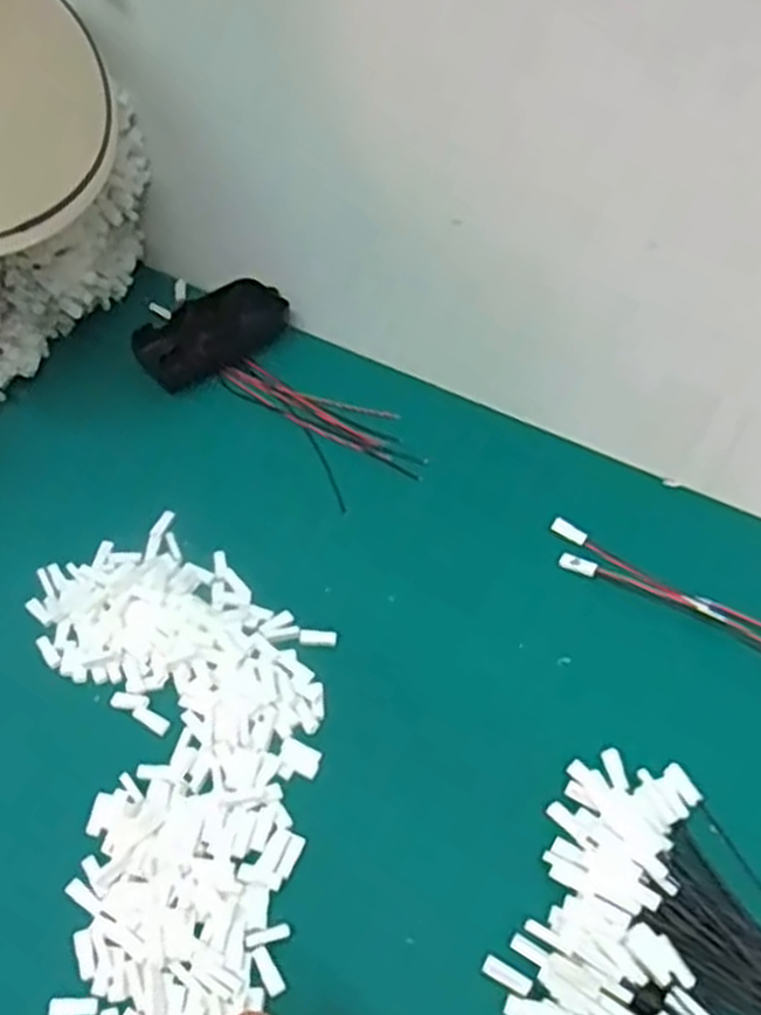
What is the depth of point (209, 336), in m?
0.632
